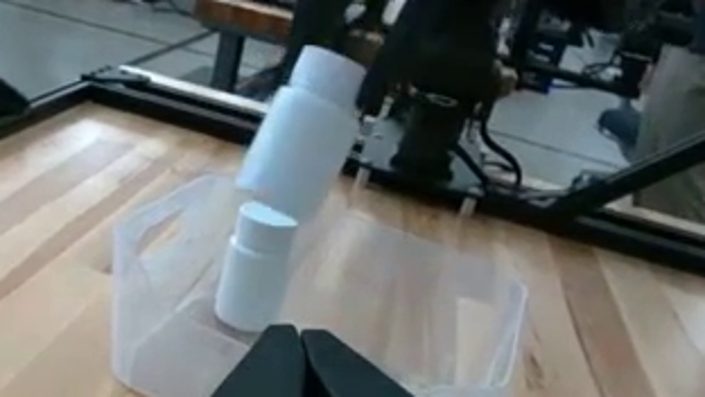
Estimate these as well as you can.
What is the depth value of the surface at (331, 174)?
roughly 33.9 cm
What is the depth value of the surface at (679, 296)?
roughly 69.9 cm
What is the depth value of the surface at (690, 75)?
roughly 164.4 cm
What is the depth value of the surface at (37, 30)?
roughly 446.7 cm
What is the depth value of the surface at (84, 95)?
roughly 78.2 cm
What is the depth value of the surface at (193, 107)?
roughly 80.5 cm
